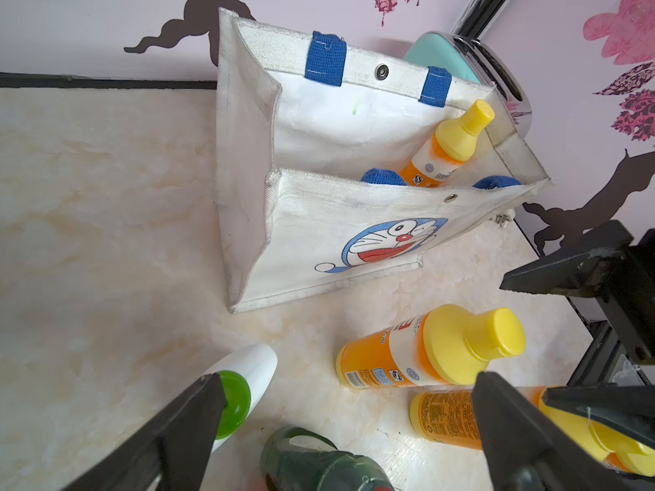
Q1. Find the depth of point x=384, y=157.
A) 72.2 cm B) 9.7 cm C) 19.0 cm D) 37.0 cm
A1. D

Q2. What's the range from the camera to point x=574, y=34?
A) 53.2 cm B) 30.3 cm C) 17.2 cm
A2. A

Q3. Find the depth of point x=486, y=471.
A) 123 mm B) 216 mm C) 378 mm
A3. C

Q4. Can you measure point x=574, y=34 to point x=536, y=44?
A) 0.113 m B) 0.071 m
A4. B

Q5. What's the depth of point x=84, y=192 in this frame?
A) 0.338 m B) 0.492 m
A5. A

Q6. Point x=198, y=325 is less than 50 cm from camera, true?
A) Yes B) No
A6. A

